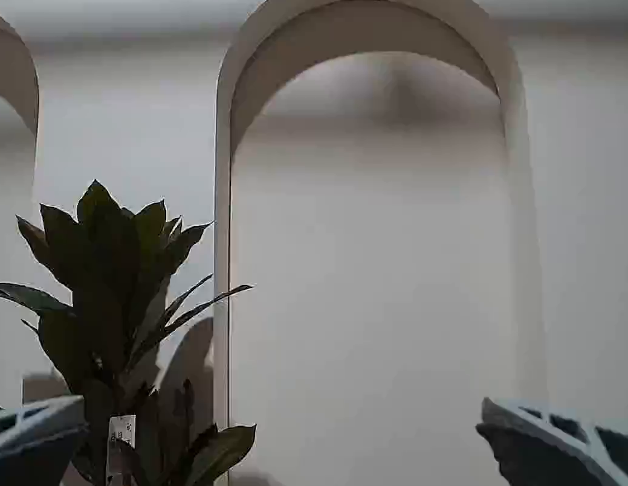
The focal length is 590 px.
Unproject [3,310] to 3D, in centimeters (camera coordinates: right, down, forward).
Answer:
(-88.4, 19.4, 160.8)

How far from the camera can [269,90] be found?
1.715 m

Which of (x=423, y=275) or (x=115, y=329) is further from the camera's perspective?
(x=423, y=275)

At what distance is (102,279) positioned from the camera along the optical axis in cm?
113.1

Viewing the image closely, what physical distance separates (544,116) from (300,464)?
1.115 m

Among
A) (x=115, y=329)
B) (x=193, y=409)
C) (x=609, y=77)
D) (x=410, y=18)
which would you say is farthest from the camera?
(x=410, y=18)

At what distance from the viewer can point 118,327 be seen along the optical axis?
3.844 feet

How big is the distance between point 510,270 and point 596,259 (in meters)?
0.246

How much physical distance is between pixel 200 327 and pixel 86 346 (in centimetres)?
31.2

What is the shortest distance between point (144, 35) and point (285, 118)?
0.451 meters

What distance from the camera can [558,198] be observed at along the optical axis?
1.452 m

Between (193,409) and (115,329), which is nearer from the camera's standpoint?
(115,329)

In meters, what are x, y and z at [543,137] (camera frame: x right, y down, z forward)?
(0.584, -0.269, 1.477)

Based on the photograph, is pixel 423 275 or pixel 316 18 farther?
pixel 316 18

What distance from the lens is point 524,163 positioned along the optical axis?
1.523 metres

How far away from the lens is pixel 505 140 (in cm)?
166.8

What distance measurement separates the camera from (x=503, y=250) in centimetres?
162.6

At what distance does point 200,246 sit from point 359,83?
687mm

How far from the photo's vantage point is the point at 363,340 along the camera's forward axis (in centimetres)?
160.1

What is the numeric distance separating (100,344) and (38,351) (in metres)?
0.531

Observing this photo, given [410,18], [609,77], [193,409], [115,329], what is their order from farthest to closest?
[410,18] > [609,77] > [193,409] > [115,329]

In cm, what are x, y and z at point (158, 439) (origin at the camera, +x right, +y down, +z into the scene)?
(-34.8, 44.3, 129.4)

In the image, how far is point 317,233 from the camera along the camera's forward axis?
5.406 ft
